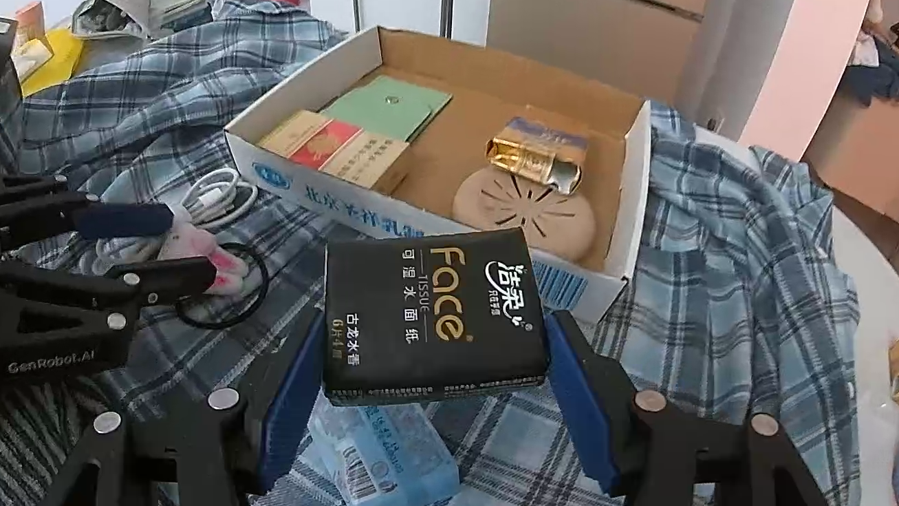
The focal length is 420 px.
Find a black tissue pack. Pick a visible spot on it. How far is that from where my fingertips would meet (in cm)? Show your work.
Where the fingertips would meet: at (434, 323), depth ~ 12.9 cm
Black tissue pack: at (434, 312), depth ~ 11.4 cm
Forward = object depth - fingertip depth = 11.4 - 12.9 = -1.5 cm
Right of the fingertips ~ 0.0 cm
Down from the fingertips ~ -0.8 cm
Total distance = sqrt(forward**2 + right**2 + down**2) = sqrt((-1.5)**2 + 0.0**2 + (-0.8)**2) = 1.7 cm
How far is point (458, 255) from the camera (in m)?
0.123
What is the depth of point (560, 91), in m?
0.313
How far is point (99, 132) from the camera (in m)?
0.273
